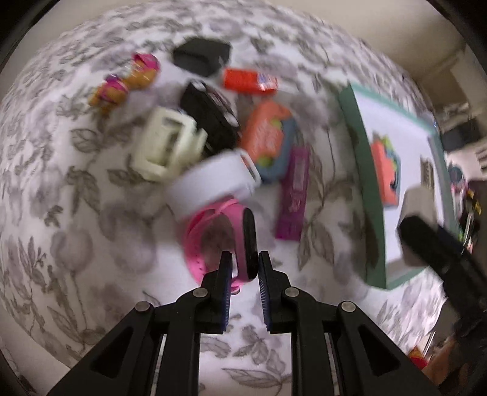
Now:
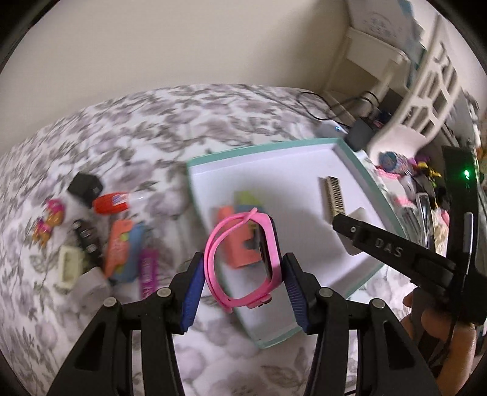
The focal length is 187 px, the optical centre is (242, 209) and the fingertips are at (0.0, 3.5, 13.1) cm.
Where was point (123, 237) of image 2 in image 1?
[275, 123]
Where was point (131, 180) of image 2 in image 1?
[270, 69]
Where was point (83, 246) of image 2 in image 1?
[208, 117]
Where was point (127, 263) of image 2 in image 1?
[279, 156]
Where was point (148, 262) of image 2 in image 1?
[302, 163]
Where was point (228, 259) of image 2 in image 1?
[380, 192]
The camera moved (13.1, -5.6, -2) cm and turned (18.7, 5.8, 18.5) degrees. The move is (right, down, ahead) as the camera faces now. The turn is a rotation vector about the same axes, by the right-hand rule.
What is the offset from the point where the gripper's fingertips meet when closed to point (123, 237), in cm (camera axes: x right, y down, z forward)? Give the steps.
Match in image 1: (275, 123)
Lens distortion: too large to triangulate
Estimated depth ≈ 17.8 cm
Right of the camera ≈ -13.4 cm
Down from the camera ≈ 3.1 cm
From the fingertips = (right, down, depth) - fingertips = (-13.4, 3.1, 17.8) - (0.0, 3.5, 13.1) = (-13.4, -0.4, 4.7) cm
Between the fingers? no
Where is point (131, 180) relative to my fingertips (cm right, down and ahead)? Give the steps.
Match in image 1: (270, 69)
Lens distortion: too large to triangulate
Estimated depth ≈ 23.5 cm
Right of the camera ≈ -16.1 cm
Down from the camera ≈ -4.2 cm
From the fingertips = (right, down, depth) - fingertips = (-16.1, -4.2, 23.5) - (0.0, 3.5, 13.1) = (-16.1, -7.7, 10.4) cm
Between the fingers? no
